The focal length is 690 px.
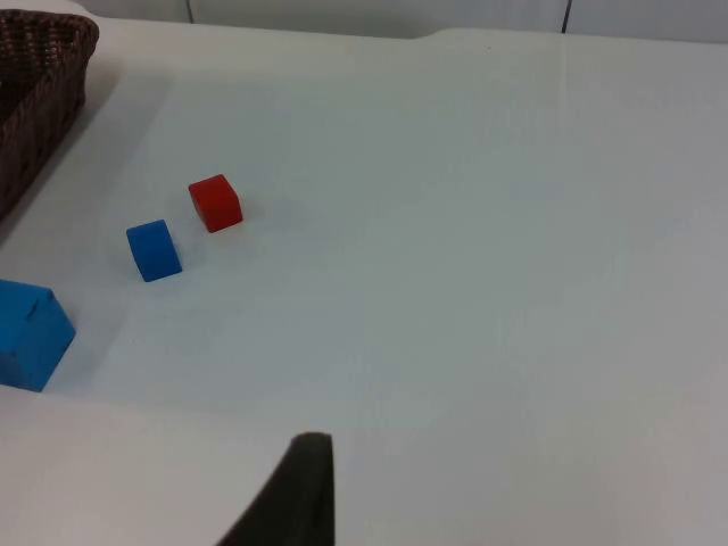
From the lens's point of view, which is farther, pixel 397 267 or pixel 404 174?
pixel 404 174

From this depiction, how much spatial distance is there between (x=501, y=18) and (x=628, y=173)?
9.64 inches

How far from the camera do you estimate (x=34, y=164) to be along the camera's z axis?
570 mm

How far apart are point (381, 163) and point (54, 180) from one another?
27.5 cm

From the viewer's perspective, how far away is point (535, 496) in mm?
400

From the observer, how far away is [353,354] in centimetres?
46.6

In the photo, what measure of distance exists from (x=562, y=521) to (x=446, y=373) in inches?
4.48

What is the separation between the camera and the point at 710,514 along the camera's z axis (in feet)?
1.285

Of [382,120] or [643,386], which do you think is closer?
[643,386]

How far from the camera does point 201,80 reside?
2.218 ft

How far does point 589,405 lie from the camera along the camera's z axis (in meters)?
0.437

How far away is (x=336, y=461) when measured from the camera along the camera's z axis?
1.367ft

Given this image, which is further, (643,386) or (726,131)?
(726,131)

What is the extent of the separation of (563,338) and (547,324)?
0.58 inches

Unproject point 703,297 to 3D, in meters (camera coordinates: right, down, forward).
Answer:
(0.239, 0.003, 0.492)

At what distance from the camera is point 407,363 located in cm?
46.1

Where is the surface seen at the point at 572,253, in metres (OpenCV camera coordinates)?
(0.157, -0.030, 0.521)

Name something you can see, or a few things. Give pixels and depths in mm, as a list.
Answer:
- small blue cube [154,249]: 495 mm
- big blue cube [29,332]: 431 mm
